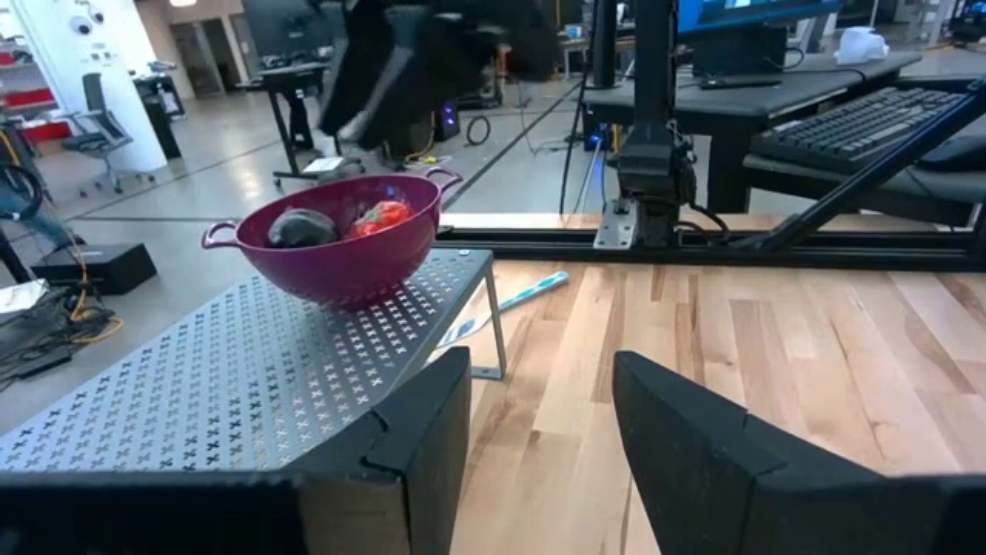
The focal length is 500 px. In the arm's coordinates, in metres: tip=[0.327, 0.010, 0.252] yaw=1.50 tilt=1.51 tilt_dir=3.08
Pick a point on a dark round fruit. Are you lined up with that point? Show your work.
Dark round fruit: at (301, 228)
Where the gripper would land if lowered straight down: below the image
Gap right in the image ≈ -0.155 m
Gap up in the image ≈ 0.247 m
Image right, in the arm's axes = (cos(yaw), sin(yaw)) = (cos(1.50), sin(1.50)) = (0.071, 0.997)
Image up, in the arm's axes = (-sin(yaw), cos(yaw)) = (-0.997, 0.071)
Move = gap right · image right + gap up · image up = -0.155 · (0.071, 0.997) + 0.247 · (-0.997, 0.071) = (-0.257, -0.137) m
Goal = tip + move = (0.327, 0.010) + (-0.257, -0.137) = (0.070, -0.127) m
Length of the move = √((-0.257)² + (-0.137)²) = 0.291 m
Lined up (within 0.02 m)? 0.291 ≥ 0.02, so no
